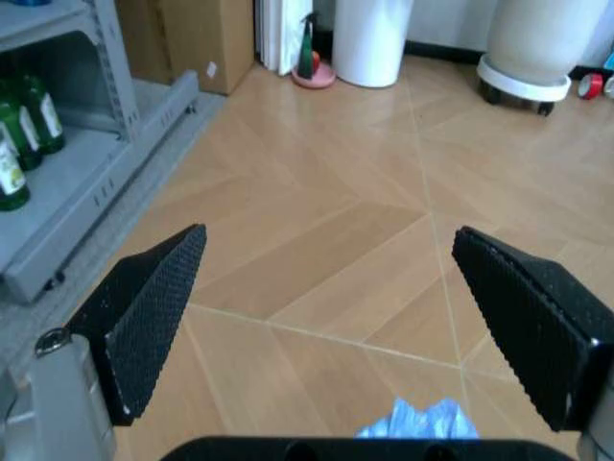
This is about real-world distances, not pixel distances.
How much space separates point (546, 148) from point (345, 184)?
2.660 feet

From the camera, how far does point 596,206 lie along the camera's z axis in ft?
3.069

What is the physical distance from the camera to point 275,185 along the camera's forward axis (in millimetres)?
933

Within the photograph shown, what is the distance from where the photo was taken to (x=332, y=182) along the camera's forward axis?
95.6 cm

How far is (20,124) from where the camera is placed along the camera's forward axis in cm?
68.7

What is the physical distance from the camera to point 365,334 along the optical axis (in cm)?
62.8

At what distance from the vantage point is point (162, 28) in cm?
119.3

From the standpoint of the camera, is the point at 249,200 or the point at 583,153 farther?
the point at 583,153

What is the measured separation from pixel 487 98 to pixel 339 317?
1.257m

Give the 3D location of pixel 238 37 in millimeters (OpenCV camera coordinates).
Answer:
(-281, -616, 1312)

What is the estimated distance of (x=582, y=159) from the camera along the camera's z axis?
1.115m

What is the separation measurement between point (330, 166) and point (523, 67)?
0.994 m

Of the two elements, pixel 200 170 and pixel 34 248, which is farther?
pixel 200 170

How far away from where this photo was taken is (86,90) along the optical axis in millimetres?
828

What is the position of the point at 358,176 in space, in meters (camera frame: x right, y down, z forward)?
(0.168, -0.133, 0.983)

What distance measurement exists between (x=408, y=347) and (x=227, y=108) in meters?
0.970

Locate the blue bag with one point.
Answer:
[421,423]

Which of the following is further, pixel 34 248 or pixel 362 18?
pixel 362 18
